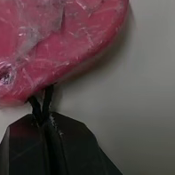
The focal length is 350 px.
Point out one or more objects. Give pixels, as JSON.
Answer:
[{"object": "thin black cord", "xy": [35, 103]}]

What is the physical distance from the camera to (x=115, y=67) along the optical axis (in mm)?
114

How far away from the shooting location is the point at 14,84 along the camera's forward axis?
0.090 metres

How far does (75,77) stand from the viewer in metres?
0.109

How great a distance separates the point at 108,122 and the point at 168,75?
0.027 m

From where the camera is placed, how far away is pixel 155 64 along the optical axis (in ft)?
0.389

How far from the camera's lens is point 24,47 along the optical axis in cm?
9.2

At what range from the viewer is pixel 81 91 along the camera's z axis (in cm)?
10.8

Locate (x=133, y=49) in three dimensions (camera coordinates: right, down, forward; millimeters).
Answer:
(14, -12, 119)

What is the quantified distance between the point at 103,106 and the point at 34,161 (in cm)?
4.0

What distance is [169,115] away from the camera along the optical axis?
113 millimetres

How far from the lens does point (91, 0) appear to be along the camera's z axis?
10.2 cm

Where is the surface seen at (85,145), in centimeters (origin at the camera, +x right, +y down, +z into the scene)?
(-0.1, 1.3, 8.0)
